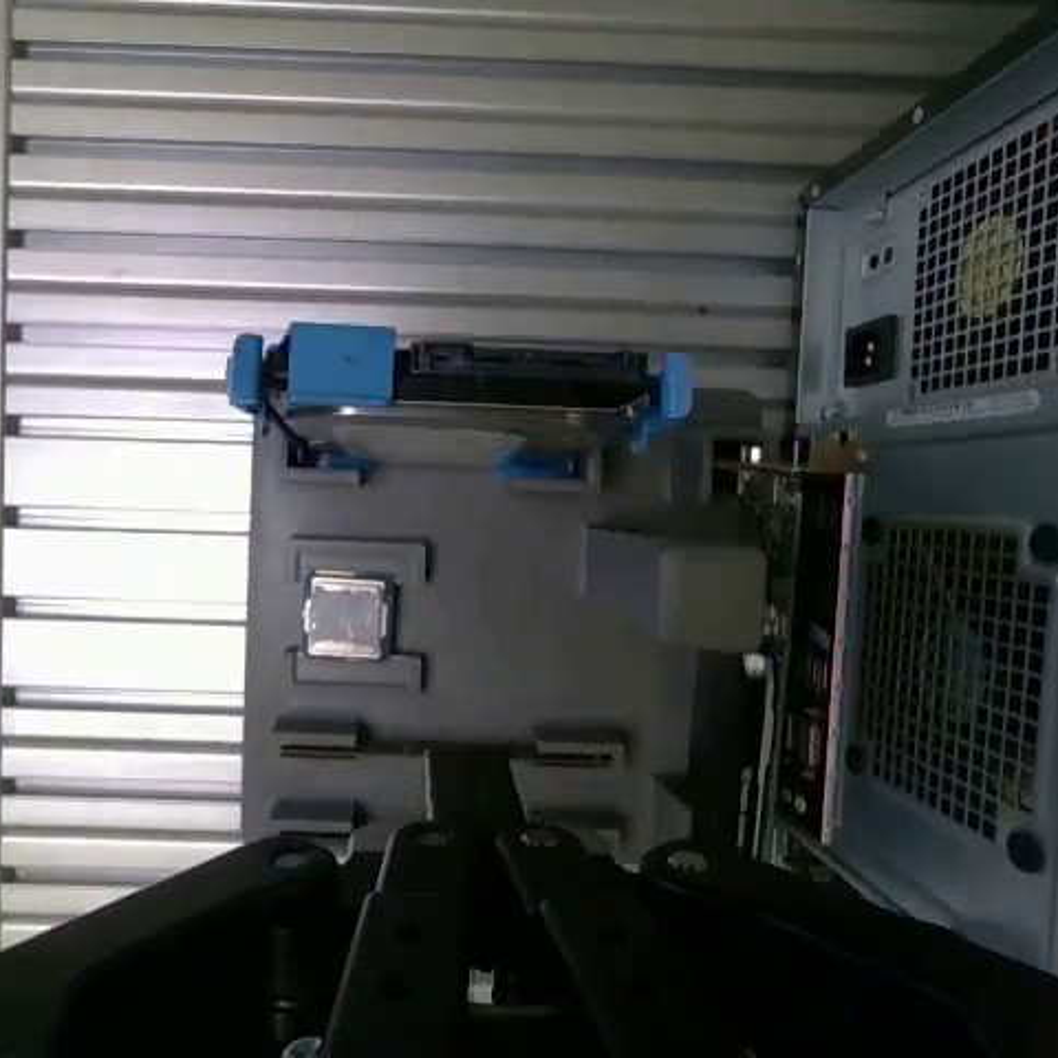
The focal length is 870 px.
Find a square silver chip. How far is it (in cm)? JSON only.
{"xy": [347, 607], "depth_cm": 35.9}
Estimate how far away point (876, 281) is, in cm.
33.5
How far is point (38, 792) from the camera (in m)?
0.383
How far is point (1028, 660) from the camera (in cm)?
23.1
